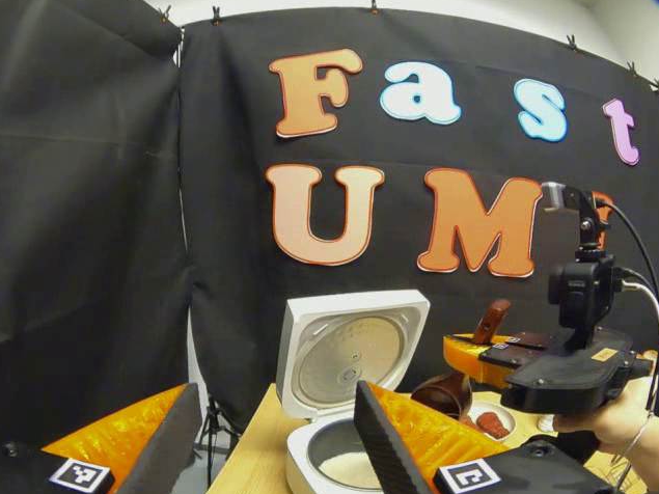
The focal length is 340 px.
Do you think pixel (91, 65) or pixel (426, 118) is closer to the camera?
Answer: Pixel (91, 65)
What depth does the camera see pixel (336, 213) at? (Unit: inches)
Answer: 36.1in
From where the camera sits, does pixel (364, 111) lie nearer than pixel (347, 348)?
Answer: No
